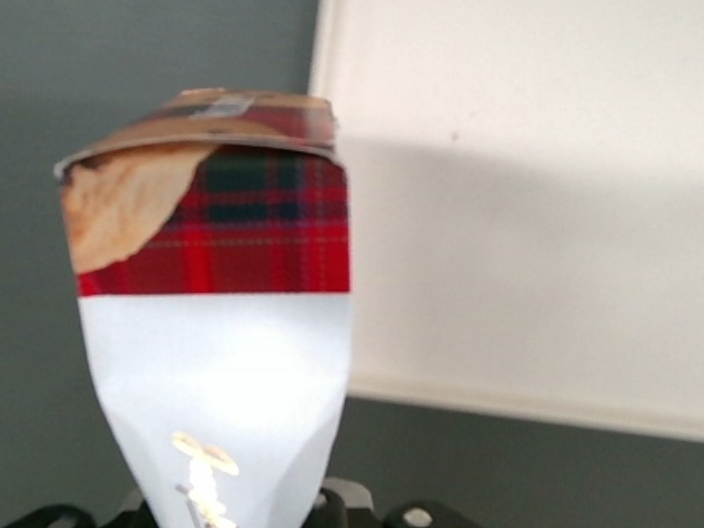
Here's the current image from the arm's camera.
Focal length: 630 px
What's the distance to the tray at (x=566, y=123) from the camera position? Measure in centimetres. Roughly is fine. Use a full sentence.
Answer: From the viewpoint of this photo, the tray at (x=566, y=123) is 30 centimetres away.
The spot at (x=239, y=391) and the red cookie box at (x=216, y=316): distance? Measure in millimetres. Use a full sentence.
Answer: The distance separating the spot at (x=239, y=391) and the red cookie box at (x=216, y=316) is roughly 11 millimetres.
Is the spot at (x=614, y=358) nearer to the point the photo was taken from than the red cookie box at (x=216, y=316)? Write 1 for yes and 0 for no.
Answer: 0
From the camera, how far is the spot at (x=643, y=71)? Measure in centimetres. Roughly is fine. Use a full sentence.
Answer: The camera sees the spot at (x=643, y=71) at a depth of 29 centimetres.
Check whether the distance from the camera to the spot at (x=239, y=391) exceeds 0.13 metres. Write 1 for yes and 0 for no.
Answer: 0
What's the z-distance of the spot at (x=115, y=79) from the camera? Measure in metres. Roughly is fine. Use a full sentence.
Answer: The estimated depth of the spot at (x=115, y=79) from the camera is 0.28 metres.
